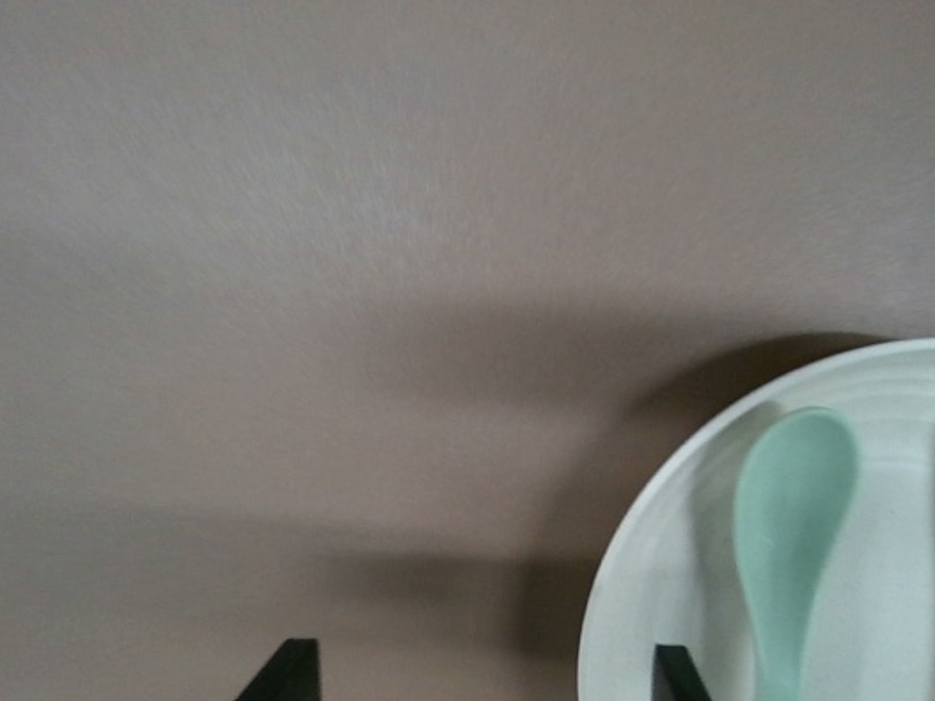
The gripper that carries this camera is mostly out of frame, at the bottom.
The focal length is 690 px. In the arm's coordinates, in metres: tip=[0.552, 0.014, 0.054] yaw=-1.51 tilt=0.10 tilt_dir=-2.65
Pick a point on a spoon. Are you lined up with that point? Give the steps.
Spoon: pixel (790, 533)
Going straight down, the gripper lands at: (489, 593)
Error right in the image ≈ 0.093 m
Error up in the image ≈ 0.020 m
Image right, in the arm's axes = (cos(yaw), sin(yaw)) = (cos(-1.51), sin(-1.51)) = (0.061, -0.998)
Image up, in the arm's axes = (-sin(yaw), cos(yaw)) = (0.998, 0.061)
Move = error right × image right + error up × image up = 0.093 × (0.061, -0.998) + 0.020 × (0.998, 0.061) = (0.026, -0.092) m
New position = tip + move = (0.552, 0.014) + (0.026, -0.092) = (0.578, -0.078) m
Length of the move = √(0.026² + (-0.092)²) = 0.096 m
Lined up (within 0.02 m)? 0.096 ≥ 0.02, so no
